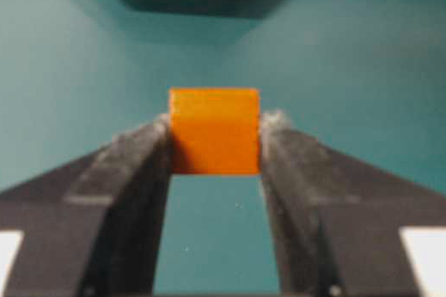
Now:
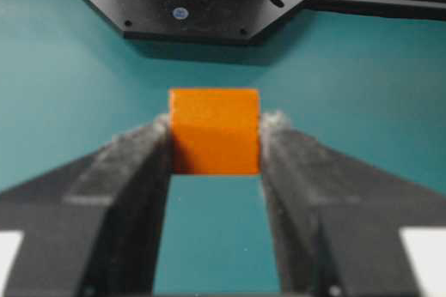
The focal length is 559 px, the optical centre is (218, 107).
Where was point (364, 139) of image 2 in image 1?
[359, 93]
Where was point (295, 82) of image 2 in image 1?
[288, 35]
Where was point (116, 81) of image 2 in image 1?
[103, 34]
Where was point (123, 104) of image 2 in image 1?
[111, 58]
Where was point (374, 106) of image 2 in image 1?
[369, 60]
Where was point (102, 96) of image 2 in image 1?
[89, 50]
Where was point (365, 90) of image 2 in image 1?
[360, 43]
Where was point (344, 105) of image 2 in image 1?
[338, 58]
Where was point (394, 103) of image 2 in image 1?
[389, 56]
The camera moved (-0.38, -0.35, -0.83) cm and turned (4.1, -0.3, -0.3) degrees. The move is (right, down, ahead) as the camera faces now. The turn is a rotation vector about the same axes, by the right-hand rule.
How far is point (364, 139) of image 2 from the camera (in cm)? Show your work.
In image 1: (359, 93)
Lens distortion: small
With the camera's turn undone = (359, 93) rotated by (-4.1, 0.3, 0.3) degrees = (362, 134)
Shift in y = 134 - 139 = -5 px, too small to triangulate
Depth: about 34.9 cm
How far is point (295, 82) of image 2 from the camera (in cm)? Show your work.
In image 1: (288, 35)
Lens distortion: small
With the camera's turn undone = (288, 35) rotated by (-4.1, 0.3, 0.3) degrees = (291, 76)
Shift in y = 76 - 82 = -6 px, too small to triangulate
Depth: about 36.6 cm
